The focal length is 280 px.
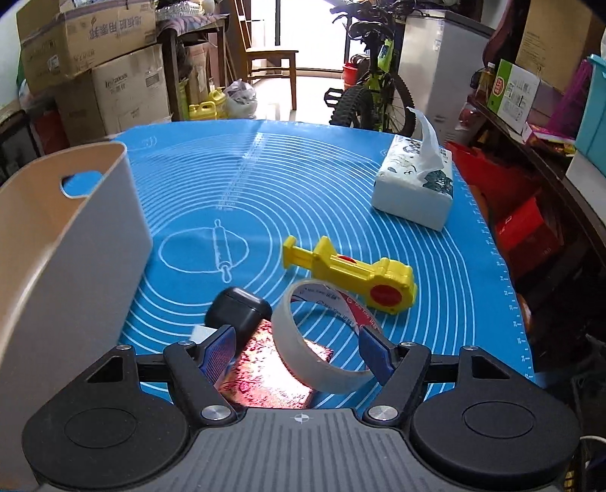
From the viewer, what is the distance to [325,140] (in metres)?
0.429

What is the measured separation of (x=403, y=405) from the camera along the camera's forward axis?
0.060 m

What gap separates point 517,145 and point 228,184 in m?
0.823

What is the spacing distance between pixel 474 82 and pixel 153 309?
1357 millimetres

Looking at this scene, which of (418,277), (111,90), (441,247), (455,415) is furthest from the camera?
(111,90)

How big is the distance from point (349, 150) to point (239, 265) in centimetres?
26.8

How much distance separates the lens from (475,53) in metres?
0.784

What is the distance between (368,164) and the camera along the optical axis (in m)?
0.384

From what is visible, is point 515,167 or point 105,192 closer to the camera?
point 105,192

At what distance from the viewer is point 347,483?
3.8 centimetres

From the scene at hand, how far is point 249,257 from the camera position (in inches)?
10.44

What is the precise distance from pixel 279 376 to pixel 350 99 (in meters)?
0.581

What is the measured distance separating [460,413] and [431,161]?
273 mm

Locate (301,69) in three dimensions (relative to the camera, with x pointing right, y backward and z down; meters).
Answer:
(0.006, -2.374, -1.994)

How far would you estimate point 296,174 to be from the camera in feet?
1.177

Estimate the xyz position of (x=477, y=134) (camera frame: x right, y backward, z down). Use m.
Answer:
(0.687, -0.853, -0.512)

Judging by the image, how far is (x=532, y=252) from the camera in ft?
1.878

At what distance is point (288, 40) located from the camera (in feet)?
7.204

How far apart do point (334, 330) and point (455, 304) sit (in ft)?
0.395

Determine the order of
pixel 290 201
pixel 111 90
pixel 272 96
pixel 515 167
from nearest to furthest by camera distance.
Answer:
pixel 290 201, pixel 111 90, pixel 515 167, pixel 272 96

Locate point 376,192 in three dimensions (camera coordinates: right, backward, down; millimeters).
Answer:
(83, -298, -81)

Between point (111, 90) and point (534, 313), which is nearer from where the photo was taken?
point (534, 313)

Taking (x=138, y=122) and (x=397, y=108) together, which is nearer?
(x=138, y=122)
